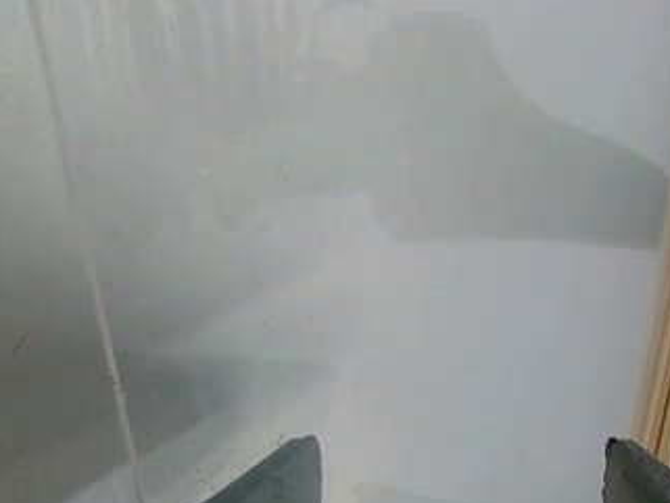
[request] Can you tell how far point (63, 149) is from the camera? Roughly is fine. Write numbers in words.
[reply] eleven centimetres
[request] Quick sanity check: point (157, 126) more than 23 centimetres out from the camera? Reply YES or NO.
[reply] NO
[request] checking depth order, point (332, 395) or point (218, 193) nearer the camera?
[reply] point (218, 193)
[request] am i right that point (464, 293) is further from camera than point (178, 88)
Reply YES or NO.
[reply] YES
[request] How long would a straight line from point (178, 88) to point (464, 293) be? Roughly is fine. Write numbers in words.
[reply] ten centimetres
